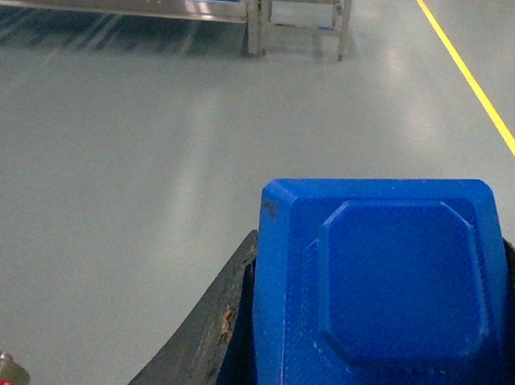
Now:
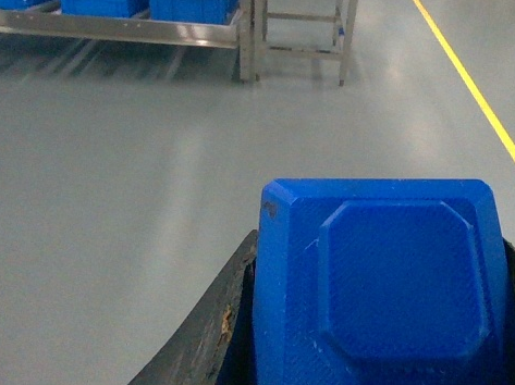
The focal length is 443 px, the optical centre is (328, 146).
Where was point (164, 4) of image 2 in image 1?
out of view
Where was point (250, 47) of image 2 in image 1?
[258, 24]
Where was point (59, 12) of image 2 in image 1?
out of view
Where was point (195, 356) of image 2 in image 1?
on the gripper
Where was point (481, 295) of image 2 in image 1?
on the gripper
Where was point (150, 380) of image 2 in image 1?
on the gripper
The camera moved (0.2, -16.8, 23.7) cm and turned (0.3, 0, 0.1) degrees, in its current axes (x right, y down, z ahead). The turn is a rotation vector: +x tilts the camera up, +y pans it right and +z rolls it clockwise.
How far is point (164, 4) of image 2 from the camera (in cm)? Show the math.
Same point in image 1: out of view, so can't triangulate
Depth by eye: about 196.7 cm
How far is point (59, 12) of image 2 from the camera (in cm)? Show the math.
Same point in image 1: out of view, so can't triangulate
Depth by eye: about 199.2 cm
